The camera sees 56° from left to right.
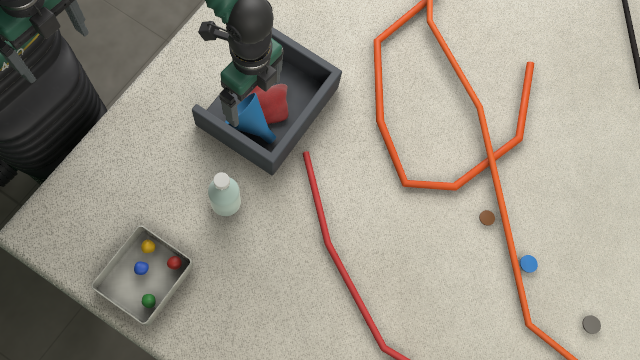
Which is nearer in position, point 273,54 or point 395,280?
point 273,54

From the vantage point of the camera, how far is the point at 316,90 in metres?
1.444

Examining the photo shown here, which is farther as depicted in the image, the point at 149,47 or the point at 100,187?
the point at 149,47

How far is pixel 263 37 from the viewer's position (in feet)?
2.947

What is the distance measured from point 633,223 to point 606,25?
54.2 cm

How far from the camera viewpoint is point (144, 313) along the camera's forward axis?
49.12 inches

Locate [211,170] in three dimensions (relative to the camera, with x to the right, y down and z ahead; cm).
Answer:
(-24.6, -2.2, 136.3)

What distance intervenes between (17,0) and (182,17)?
1562 mm

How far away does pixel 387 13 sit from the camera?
5.057 feet

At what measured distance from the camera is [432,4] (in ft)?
4.989

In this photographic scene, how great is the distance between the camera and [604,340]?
1.321m

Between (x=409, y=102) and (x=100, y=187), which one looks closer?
(x=100, y=187)

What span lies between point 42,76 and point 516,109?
112.5 cm

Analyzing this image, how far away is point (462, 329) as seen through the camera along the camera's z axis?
1.300 m

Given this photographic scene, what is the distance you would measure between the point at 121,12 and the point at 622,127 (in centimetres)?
181.4

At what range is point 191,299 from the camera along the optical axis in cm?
126.8

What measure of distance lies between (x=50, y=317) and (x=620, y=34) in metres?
1.900

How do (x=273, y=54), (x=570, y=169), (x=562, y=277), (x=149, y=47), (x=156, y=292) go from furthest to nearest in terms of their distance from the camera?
(x=149, y=47) > (x=570, y=169) > (x=562, y=277) > (x=156, y=292) > (x=273, y=54)

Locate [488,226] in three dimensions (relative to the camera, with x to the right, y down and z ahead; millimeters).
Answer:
(388, 107, 1381)

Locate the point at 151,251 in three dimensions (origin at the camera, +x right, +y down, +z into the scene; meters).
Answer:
(-0.357, 0.151, 1.272)

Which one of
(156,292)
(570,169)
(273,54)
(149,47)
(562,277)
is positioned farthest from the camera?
(149,47)

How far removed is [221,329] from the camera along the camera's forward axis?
1.254m

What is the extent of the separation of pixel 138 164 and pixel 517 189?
0.879m
